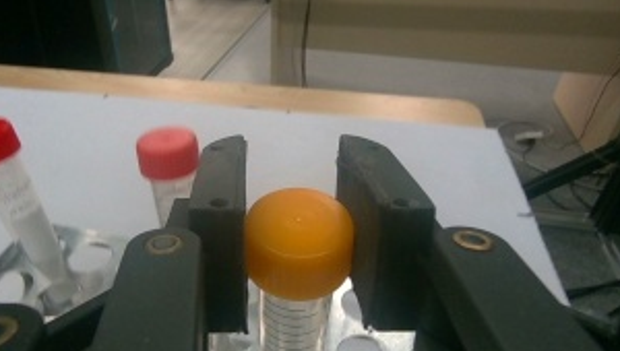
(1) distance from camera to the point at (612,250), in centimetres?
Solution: The depth is 141.8 centimetres.
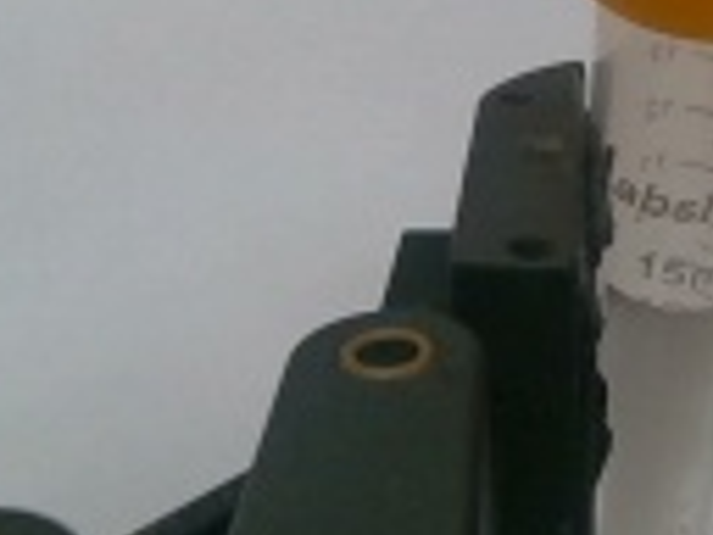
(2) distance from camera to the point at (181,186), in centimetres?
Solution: The depth is 27.6 centimetres.
